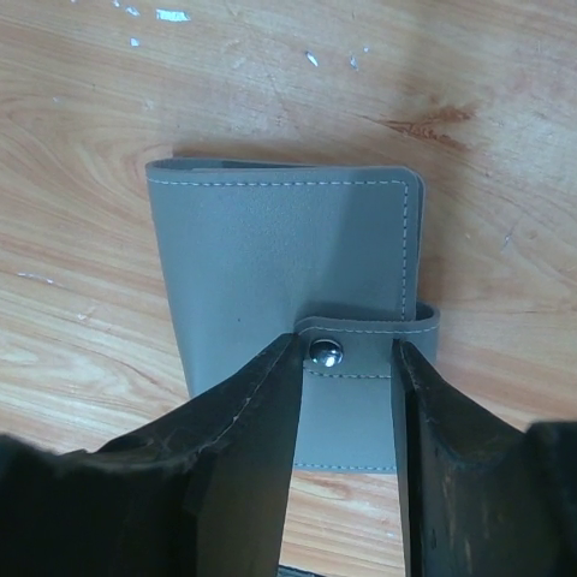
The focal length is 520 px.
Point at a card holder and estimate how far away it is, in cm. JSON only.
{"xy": [290, 237], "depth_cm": 14.0}
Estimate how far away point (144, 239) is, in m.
0.165
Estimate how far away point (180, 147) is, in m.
0.149
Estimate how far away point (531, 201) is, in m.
0.144
